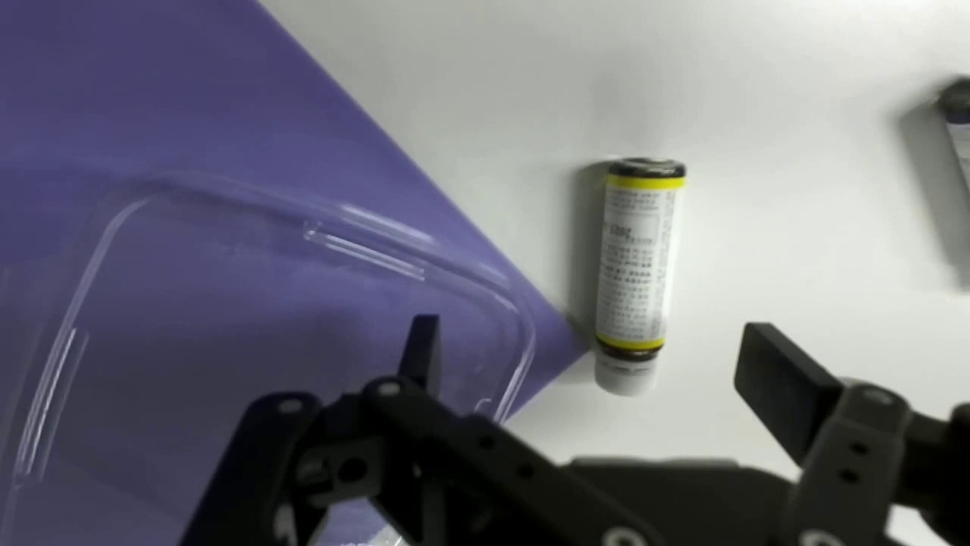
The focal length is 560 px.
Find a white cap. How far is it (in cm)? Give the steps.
Location: (624, 378)
Opposite edges: (594, 372), (654, 378)
Size in the image = sqrt((654 - 594)^2 + (378 - 372)^2) = 60 px
Actual size: about 2.0 cm
Distance from the camera = focal length * actual size / size in the image = 560 * 2.0 / 60 = 18.7 cm
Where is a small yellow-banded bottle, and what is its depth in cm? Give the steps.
Location: (645, 180)
Opposite edges: (599, 271), (670, 280)
Size in the image = sqrt((670 - 599)^2 + (280 - 271)^2) = 72 px
Actual size: about 2.2 cm
Distance from the camera = focal length * actual size / size in the image = 560 * 2.2 / 72 = 17.1 cm
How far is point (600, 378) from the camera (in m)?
0.194
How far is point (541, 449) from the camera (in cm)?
21.7
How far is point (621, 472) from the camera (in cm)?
9.4
